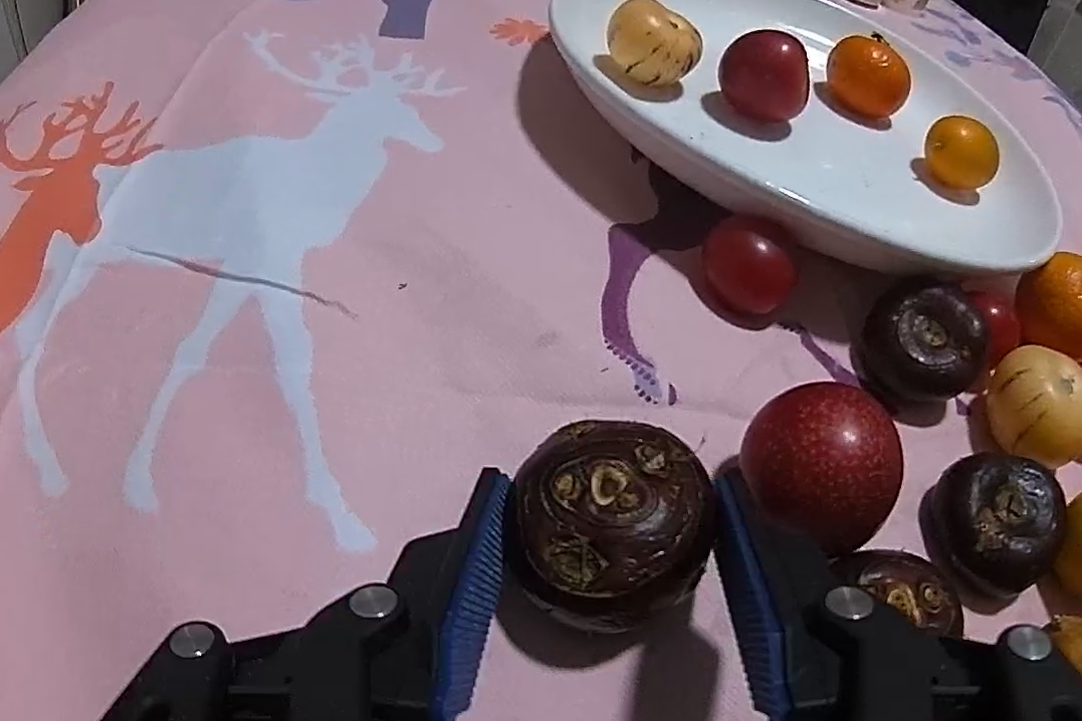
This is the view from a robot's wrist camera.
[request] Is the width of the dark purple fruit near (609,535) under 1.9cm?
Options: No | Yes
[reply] No
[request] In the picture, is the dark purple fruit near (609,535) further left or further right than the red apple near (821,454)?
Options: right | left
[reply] left
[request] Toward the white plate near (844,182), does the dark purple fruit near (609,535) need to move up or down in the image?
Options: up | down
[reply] up
